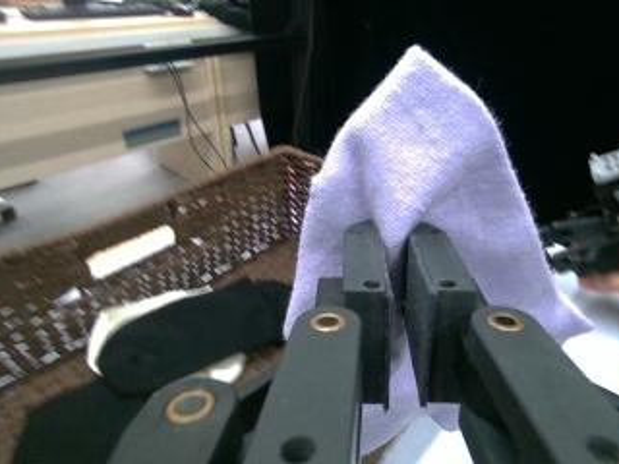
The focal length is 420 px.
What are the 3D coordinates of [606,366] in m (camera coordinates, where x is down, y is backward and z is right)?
(0.121, -0.351, 0.266)

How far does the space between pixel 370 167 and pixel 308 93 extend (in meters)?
1.56

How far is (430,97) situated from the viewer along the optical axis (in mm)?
86

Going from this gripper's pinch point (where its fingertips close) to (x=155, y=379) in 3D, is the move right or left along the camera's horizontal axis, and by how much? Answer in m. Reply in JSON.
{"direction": "left", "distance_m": 0.136}

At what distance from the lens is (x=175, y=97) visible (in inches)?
63.04

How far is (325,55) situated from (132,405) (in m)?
1.46

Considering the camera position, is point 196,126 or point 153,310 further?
point 196,126

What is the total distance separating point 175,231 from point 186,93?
1.35 meters

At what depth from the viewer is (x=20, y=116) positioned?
1.31 meters

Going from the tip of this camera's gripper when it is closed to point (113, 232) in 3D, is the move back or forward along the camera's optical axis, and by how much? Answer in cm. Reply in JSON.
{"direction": "forward", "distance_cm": 25.9}

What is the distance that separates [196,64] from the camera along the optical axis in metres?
1.60

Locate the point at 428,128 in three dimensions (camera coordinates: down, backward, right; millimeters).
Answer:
(-22, -87, 25)

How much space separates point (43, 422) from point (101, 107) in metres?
1.36

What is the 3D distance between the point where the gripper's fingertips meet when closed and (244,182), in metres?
0.36

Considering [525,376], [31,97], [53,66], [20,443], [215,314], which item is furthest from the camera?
[31,97]

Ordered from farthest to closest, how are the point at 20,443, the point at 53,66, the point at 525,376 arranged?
the point at 53,66
the point at 20,443
the point at 525,376

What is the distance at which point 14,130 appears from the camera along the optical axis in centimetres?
132.1

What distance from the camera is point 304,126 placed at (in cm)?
165.1

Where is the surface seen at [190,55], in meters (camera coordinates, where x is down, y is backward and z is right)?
(-0.528, -1.283, -0.351)

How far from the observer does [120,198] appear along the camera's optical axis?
1.92 m

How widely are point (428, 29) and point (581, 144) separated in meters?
0.59

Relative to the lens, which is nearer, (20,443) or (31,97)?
(20,443)

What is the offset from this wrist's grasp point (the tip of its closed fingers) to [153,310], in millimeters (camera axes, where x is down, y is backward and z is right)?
(62, -273, -157)

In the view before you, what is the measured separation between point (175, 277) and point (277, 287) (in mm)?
100

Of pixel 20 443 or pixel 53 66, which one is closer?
pixel 20 443

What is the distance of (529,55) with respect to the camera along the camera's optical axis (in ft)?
3.44

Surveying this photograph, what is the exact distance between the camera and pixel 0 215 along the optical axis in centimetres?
179.1
